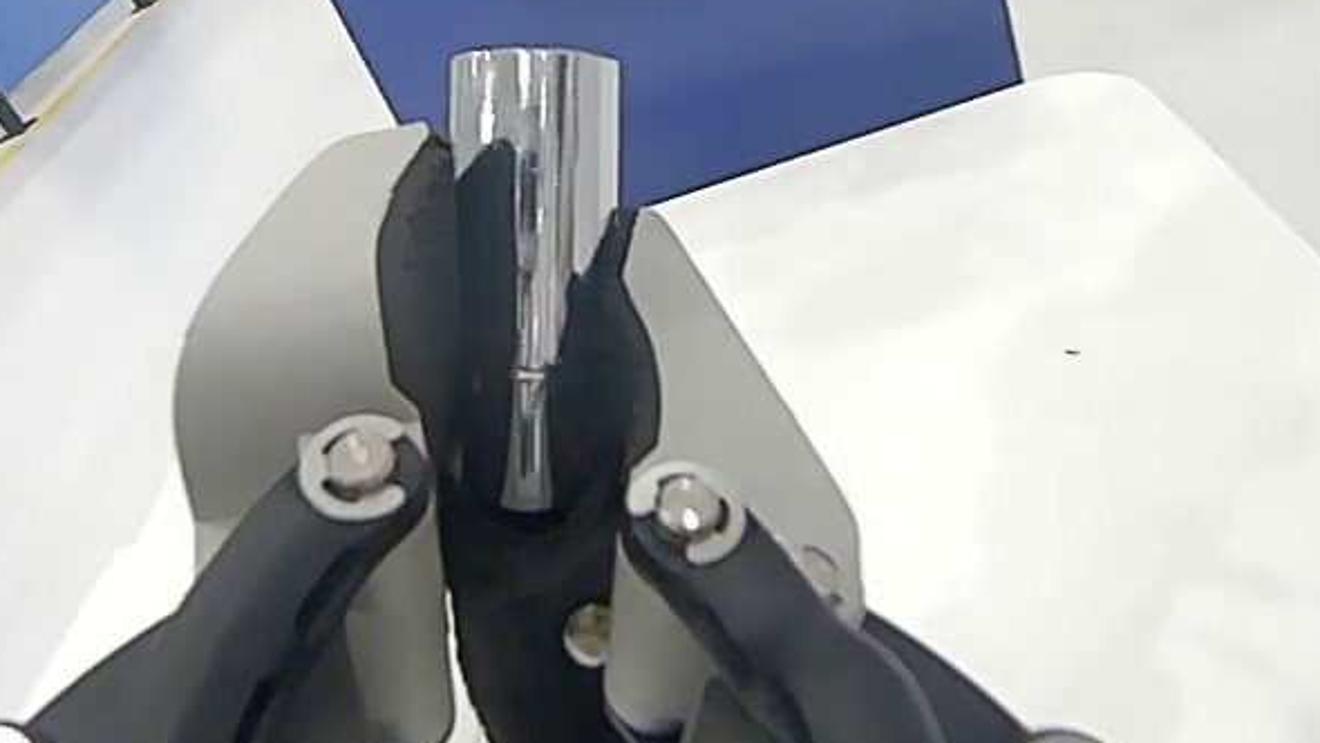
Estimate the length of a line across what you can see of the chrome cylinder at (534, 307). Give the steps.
True size ≈ 5.0 cm
Endpoints: (534, 50), (534, 511)
Size in the image = 511 - 50 = 461 px
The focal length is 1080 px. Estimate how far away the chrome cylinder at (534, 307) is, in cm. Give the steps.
Depth = focal length * true size / size in the image = 1080 * 5.0 / 461 = 11.7 cm
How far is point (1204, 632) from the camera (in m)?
0.325
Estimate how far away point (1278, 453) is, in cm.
36.5
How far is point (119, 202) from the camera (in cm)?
317.6
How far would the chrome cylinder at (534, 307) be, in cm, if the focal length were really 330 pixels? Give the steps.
Depth = focal length * true size / size in the image = 330 * 5.0 / 461 = 3.6 cm
